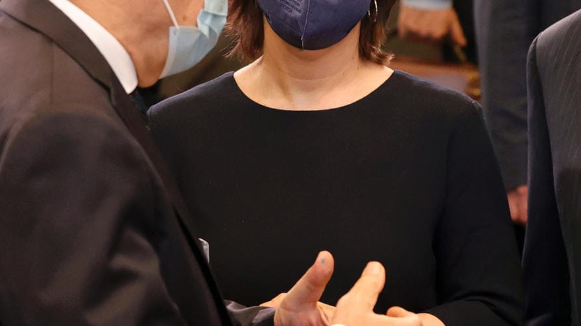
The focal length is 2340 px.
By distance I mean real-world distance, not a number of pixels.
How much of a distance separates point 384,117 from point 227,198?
1.20ft

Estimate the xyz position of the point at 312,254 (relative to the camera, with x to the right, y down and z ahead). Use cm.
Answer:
(4, 18, 454)

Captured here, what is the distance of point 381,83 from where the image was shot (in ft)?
15.9

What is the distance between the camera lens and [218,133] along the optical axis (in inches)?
186

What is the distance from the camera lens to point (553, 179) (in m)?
4.99

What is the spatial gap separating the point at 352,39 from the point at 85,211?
1.90m

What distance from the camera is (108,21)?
136 inches

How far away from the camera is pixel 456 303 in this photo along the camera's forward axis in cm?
452

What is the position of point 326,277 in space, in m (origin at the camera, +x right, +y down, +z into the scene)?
(0.06, 0.19, 3.96)

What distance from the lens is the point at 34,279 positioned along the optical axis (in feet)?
9.94

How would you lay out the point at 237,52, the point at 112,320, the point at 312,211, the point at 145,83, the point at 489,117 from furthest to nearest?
1. the point at 489,117
2. the point at 237,52
3. the point at 312,211
4. the point at 145,83
5. the point at 112,320

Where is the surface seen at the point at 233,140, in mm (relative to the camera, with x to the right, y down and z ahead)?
(-113, -44, 4702)

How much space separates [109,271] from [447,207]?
1688 mm

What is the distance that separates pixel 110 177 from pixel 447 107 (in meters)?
1.74

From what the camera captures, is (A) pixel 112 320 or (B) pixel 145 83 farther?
(B) pixel 145 83

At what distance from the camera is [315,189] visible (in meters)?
4.62

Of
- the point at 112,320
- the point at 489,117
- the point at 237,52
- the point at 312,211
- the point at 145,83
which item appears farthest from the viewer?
the point at 489,117

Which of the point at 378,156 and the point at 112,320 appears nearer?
the point at 112,320

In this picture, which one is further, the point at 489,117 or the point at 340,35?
the point at 489,117

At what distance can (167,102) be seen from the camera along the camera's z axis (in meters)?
4.84

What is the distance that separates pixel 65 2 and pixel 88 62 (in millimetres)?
134

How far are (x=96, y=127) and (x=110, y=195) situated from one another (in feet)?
0.32

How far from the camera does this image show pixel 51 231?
9.94 ft
